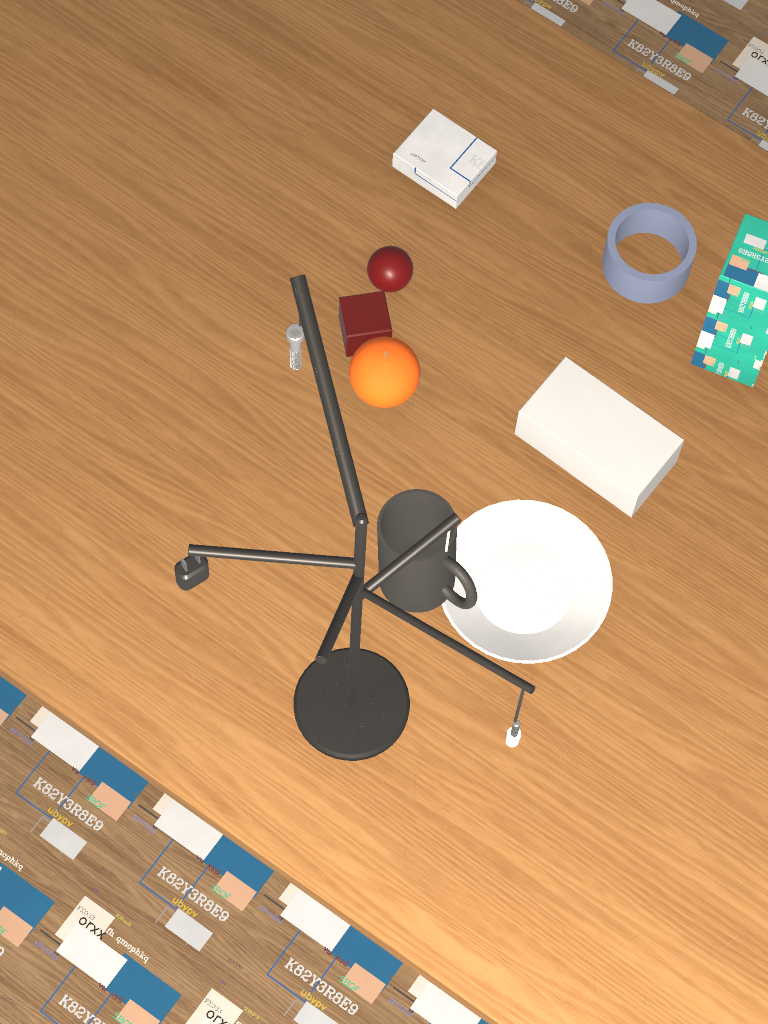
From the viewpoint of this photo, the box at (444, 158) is 2.50 meters away.
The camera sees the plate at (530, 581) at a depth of 2.34 meters.
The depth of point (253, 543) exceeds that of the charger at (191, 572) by 0.40 meters.
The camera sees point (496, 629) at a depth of 2.32 meters.
